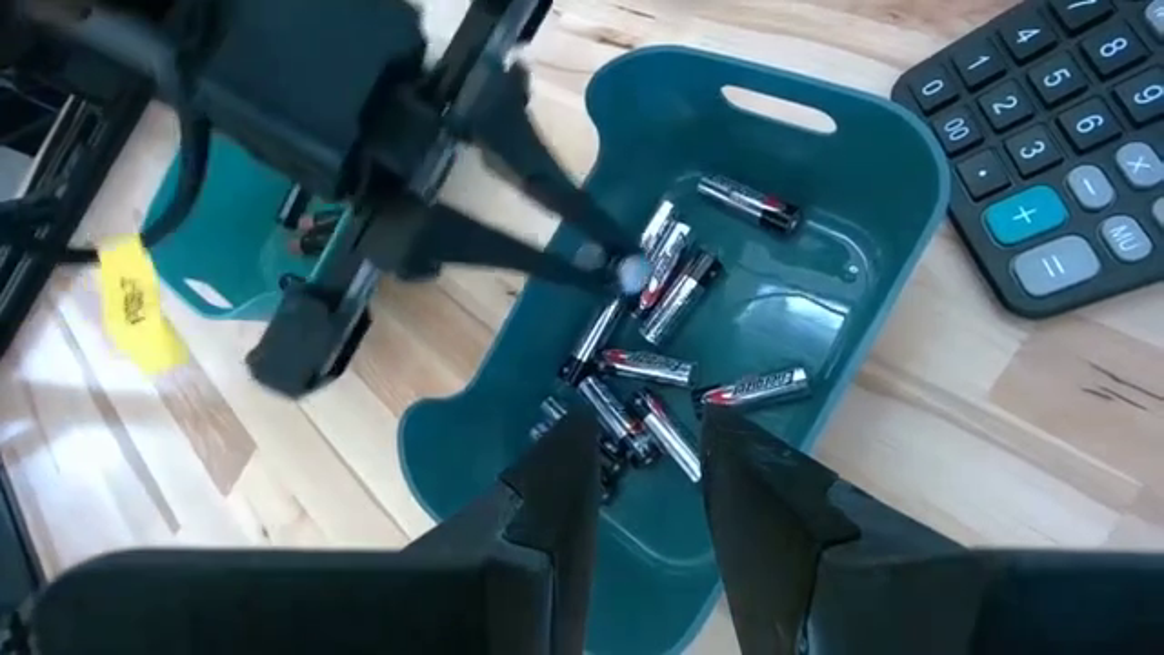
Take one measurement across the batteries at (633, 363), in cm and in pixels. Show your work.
Real span ≈ 4.4 cm
Edges: (601, 357), (691, 374)
Apparent span = √((691 − 601)² + (374 − 357)²) = 92 px
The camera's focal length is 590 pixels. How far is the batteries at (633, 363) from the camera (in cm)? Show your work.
Distance = focal length × real span ÷ apparent span = 590 × 4.4 ÷ 92 = 28.2 cm
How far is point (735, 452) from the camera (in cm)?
8.6
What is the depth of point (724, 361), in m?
0.266
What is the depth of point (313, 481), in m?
0.371
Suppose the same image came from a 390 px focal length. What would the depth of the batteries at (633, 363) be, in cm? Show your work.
Distance = focal length × real span ÷ apparent span = 390 × 4.4 ÷ 92 = 18.7 cm
